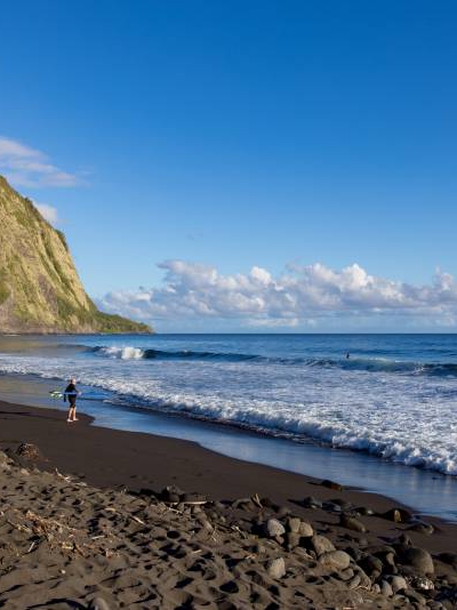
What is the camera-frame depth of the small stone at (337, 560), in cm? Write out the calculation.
Edge pixels: (319, 560), (351, 560)
Actual size across the line of sight ≈ 29.9 cm
Size in the image = 351 - 319 = 32 px
Focal length ≈ 630 px
Distance = focal length · actual size / size in the image = 630 · 29.9 / 32 = 588.7 cm
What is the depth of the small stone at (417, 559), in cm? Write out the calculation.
Edge pixels: (401, 551), (434, 572)
Actual size across the line of sight ≈ 39.2 cm
Size in the image = √((434 - 401)² + (572 - 551)²) = 39 px
Distance = focal length · actual size / size in the image = 630 · 39.2 / 39 = 633.2 cm
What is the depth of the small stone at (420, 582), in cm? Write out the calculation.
Edge pixels: (410, 582), (435, 584)
Actual size across the line of sight ≈ 22.0 cm
Size in the image = √((435 - 410)² + (584 - 582)²) = 25 px
Distance = focal length · actual size / size in the image = 630 · 22.0 / 25 = 554.4 cm
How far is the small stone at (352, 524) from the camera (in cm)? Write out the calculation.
Edge pixels: (338, 518), (366, 530)
Actual size across the line of sight ≈ 37.0 cm
Size in the image = √((366 - 338)² + (530 - 518)²) = 30 px
Distance = focal length · actual size / size in the image = 630 · 37.0 / 30 = 777.0 cm
